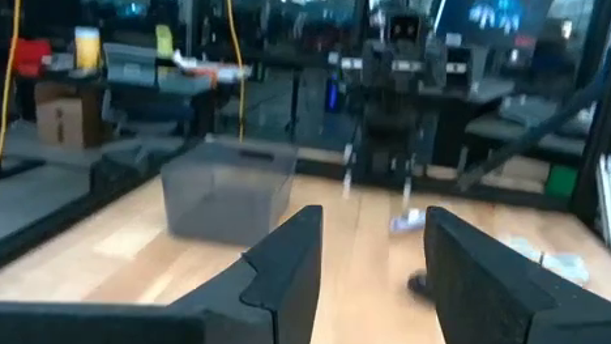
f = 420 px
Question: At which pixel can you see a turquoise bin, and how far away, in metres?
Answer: No turquoise bin in view, so I can't say.

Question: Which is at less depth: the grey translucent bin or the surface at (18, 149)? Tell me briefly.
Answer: The grey translucent bin is the nearer one.

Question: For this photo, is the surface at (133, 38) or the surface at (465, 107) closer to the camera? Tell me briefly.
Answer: The surface at (465, 107) is closer.

